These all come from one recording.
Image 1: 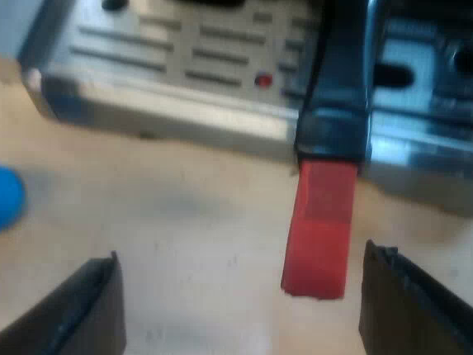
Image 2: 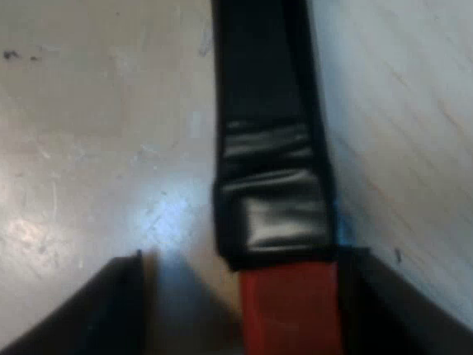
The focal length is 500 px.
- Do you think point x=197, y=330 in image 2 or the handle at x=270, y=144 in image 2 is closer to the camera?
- Of point x=197, y=330 in image 2 and the handle at x=270, y=144 in image 2, the one in front from the camera's view is the handle at x=270, y=144 in image 2.
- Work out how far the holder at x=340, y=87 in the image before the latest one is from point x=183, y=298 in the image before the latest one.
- Measured in 3D, the distance from the holder at x=340, y=87 in the image before the latest one to point x=183, y=298 in the image before the latest one is 189 mm.
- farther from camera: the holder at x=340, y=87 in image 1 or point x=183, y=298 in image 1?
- Comparing how far the holder at x=340, y=87 in image 1 and point x=183, y=298 in image 1 are from the camera, the farther is point x=183, y=298 in image 1.
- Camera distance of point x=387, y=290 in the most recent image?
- Judging by eye, point x=387, y=290 in the most recent image is 94 mm from the camera.
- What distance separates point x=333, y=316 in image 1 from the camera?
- The camera is separated from point x=333, y=316 in image 1 by 306 mm.
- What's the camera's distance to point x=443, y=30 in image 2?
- Along the camera's viewing axis, point x=443, y=30 in image 2 is 141 mm out.
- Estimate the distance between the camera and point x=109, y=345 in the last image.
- Point x=109, y=345 in the last image has a depth from the camera of 96 mm.
